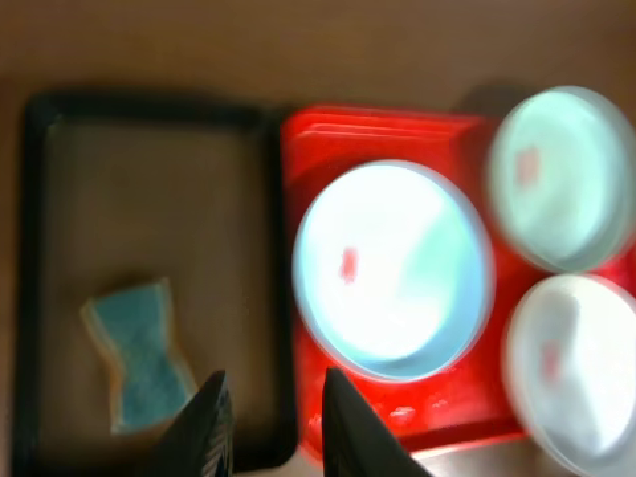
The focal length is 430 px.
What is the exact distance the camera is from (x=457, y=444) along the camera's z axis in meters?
0.385

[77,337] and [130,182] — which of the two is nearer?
[77,337]

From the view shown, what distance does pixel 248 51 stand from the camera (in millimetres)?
386

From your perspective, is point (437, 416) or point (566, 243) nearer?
point (437, 416)

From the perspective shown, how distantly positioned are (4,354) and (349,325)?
0.853 feet

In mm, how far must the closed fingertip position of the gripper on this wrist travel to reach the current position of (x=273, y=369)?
258

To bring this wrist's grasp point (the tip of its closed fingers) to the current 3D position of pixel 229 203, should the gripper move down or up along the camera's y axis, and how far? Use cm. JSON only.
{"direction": "up", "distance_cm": 6.3}

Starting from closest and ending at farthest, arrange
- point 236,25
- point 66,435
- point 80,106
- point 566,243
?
point 66,435
point 80,106
point 236,25
point 566,243

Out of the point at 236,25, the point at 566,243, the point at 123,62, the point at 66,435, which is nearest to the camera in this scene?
the point at 66,435

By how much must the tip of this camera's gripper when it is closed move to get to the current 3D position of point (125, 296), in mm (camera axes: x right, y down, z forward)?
(-128, 7, 200)

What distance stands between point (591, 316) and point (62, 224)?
19.84 inches

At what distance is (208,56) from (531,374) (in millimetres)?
419

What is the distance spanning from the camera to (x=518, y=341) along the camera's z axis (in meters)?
0.420

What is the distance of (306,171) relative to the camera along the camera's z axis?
38.4 centimetres

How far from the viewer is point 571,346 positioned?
450 mm

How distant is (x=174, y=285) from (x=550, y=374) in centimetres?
36.5

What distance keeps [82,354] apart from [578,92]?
60.3 cm

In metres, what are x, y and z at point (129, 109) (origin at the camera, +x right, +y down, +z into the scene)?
(-0.144, -0.099, 0.316)

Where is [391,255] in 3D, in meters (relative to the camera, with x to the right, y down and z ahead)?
(0.066, 0.015, 0.399)

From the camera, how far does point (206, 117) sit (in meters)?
0.342

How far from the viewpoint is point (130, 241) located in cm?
31.7

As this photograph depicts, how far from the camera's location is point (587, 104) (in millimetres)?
481

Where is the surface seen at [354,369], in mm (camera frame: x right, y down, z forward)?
(30, 109, 364)

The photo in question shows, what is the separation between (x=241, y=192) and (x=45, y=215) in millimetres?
149

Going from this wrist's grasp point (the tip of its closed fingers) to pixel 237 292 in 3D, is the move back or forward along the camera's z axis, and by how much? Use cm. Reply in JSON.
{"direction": "forward", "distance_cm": 24.7}

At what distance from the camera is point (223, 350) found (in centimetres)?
33.0
